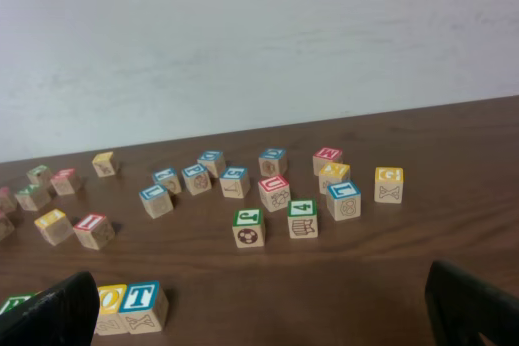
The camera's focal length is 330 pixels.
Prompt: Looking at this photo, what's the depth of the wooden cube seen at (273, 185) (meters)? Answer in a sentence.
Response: From where the picture was taken, the wooden cube seen at (273, 185) is about 0.391 m away.

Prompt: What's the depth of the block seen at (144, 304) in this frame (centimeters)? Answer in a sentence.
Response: Along the camera's viewing axis, the block seen at (144, 304) is 26.8 cm out.

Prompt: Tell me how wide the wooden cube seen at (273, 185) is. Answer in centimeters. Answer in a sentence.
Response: In reality, the wooden cube seen at (273, 185) is 3.5 cm wide.

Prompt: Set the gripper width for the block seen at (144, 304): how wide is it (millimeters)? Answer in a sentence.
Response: The true width of the block seen at (144, 304) is 43 mm.

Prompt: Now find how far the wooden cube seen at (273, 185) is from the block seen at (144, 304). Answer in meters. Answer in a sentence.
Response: In the real scene, the block seen at (144, 304) and the wooden cube seen at (273, 185) are separated by 0.194 m, point to point.

